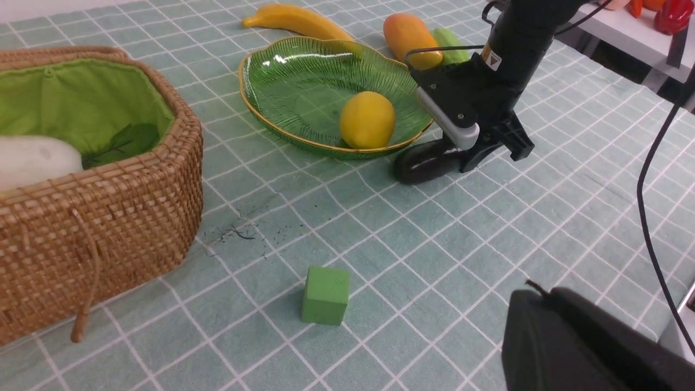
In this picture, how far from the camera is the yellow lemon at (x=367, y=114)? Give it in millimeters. 553 millimeters
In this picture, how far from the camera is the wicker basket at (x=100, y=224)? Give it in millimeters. 340 millimeters
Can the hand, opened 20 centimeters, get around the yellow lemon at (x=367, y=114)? yes
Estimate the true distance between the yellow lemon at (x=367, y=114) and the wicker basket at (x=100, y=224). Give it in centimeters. 30.8 centimeters
